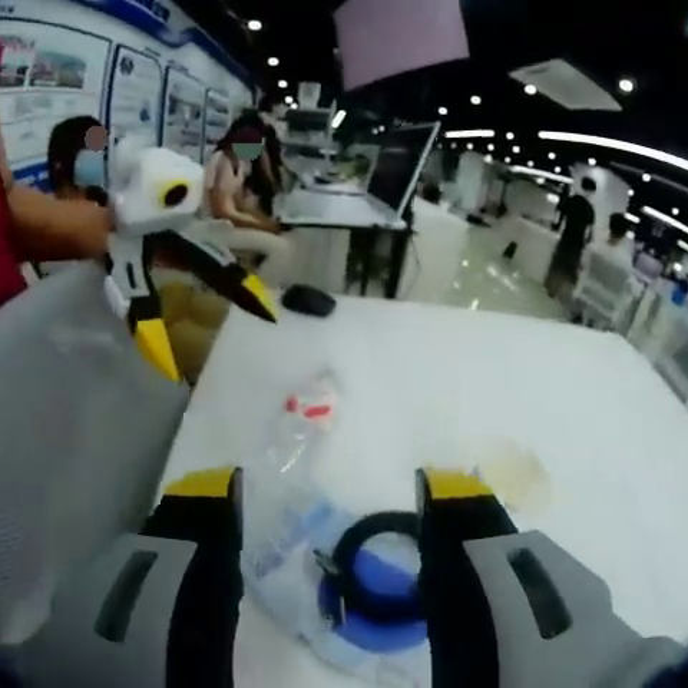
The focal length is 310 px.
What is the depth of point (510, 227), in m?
4.127
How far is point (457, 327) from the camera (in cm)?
54.8
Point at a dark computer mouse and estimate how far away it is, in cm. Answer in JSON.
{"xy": [310, 300], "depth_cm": 51.8}
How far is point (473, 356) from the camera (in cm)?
47.1
